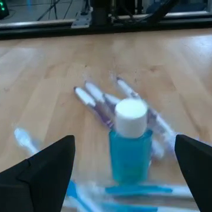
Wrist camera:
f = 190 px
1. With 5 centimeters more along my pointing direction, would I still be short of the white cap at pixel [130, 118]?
no
